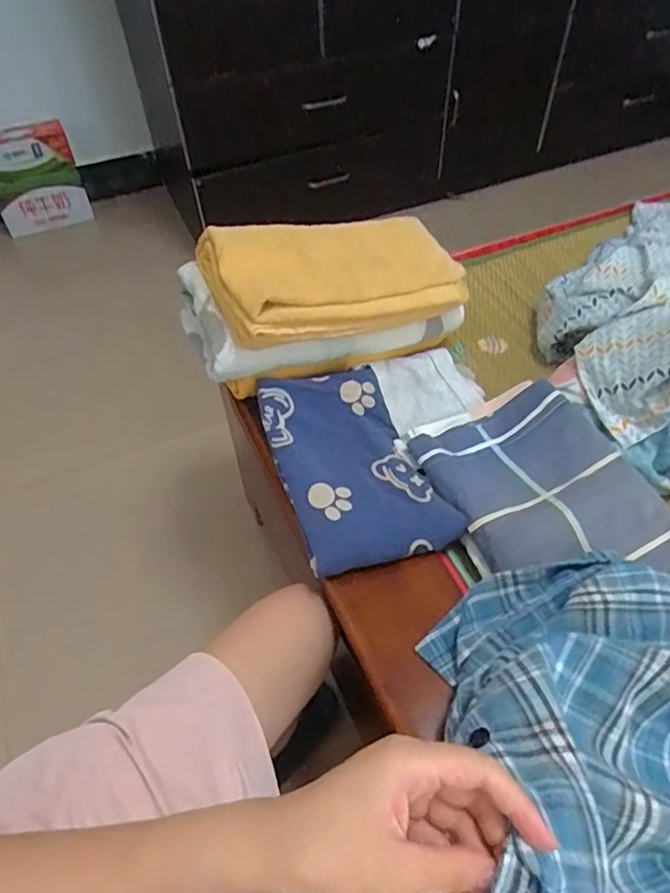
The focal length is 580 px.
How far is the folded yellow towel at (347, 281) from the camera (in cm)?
70.1
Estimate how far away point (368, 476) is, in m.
0.621
